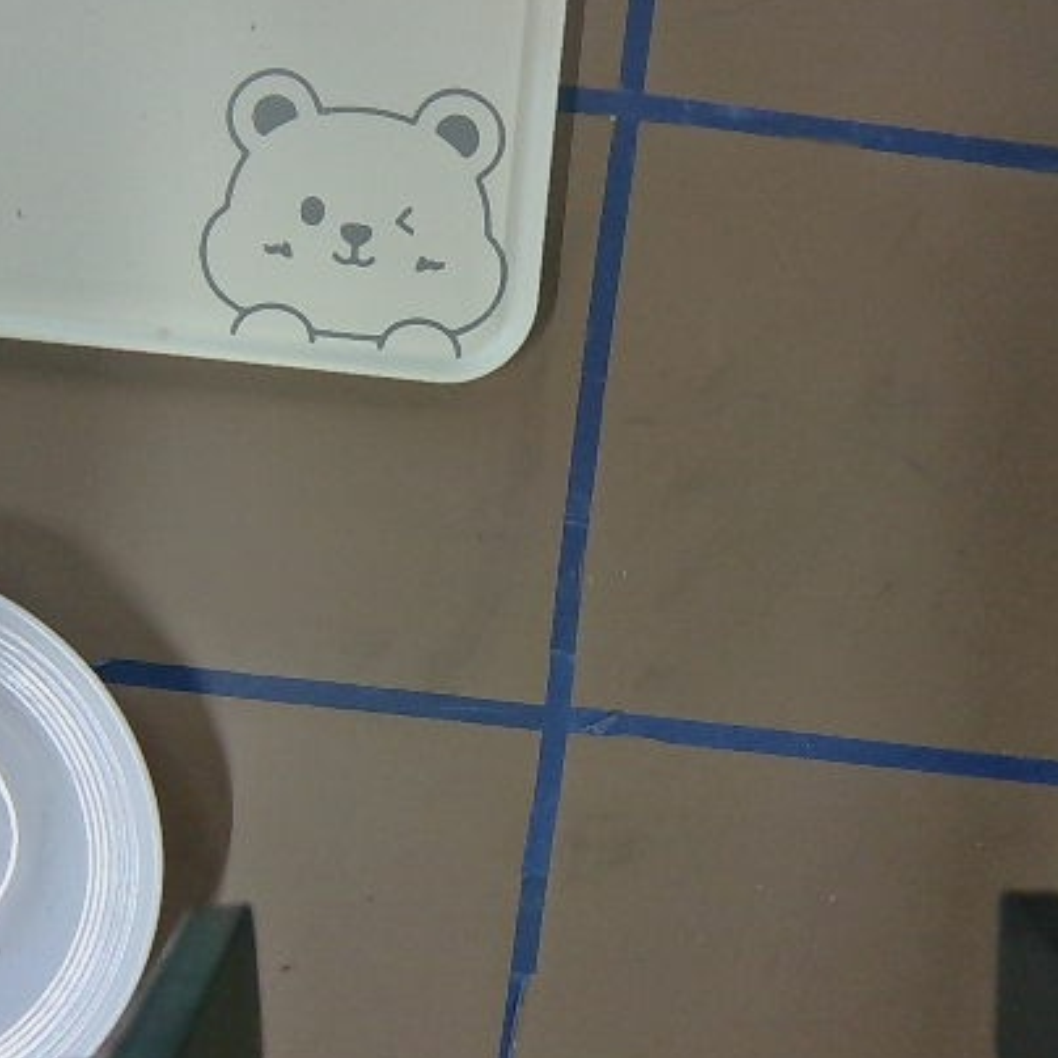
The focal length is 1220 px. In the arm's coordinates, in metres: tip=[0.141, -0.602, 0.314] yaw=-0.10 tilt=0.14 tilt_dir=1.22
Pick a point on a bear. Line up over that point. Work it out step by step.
Bear: at (352, 226)
Going straight down, the gripper lands at: (536, 652)
Error right in the picture: about -0.068 m
Error up in the picture: about 0.165 m
Picture right, in the arm's axes = (cos(yaw), sin(yaw)) = (cos(-0.10), sin(-0.10)) = (0.995, -0.100)
Picture up, in the arm's axes = (-sin(yaw), cos(yaw)) = (0.100, 0.995)
Move = error right * picture right + error up * picture up = -0.068 * (0.995, -0.100) + 0.165 * (0.100, 0.995) = (-0.051, 0.171) m
Target = tip + move = (0.141, -0.602) + (-0.051, 0.171) = (0.090, -0.431) m
Distance to move = sqrt((-0.051)^2 + 0.171^2) = 0.178 m
Already lined up (within 0.02 m)? 0.178 >= 0.02, so no
